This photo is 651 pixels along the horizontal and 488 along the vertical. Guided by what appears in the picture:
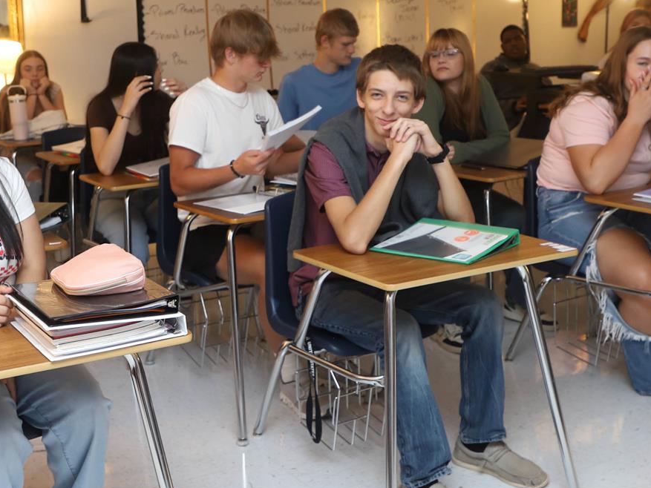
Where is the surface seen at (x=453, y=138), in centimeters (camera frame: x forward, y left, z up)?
(407, -52, 44)

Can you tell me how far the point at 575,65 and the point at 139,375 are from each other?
7.55 m

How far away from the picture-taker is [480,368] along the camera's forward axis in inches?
103

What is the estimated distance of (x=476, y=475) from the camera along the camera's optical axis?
2722 millimetres

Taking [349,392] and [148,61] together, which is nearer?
[349,392]

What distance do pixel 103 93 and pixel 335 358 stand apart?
1567 millimetres

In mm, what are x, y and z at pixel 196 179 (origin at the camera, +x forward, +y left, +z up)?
(3336, 440, 222)

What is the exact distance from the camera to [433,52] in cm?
400

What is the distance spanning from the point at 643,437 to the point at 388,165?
1215 mm

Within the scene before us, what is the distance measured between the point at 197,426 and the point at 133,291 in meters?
1.40

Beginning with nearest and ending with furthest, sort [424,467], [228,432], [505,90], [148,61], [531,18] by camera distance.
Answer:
[424,467], [228,432], [148,61], [505,90], [531,18]

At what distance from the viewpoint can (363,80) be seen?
8.44ft

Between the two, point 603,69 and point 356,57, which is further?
point 356,57

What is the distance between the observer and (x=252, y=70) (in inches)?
138

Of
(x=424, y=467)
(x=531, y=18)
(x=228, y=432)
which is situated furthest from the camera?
(x=531, y=18)

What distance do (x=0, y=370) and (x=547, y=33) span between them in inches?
310

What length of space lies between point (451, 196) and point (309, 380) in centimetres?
78

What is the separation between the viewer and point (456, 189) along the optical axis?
106 inches

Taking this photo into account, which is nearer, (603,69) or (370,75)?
(370,75)

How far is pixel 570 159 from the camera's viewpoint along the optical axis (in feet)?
10.5

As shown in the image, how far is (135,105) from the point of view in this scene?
3938 mm

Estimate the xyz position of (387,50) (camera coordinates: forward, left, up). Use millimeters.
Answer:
(2566, -160, 505)

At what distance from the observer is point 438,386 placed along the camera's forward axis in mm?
3426
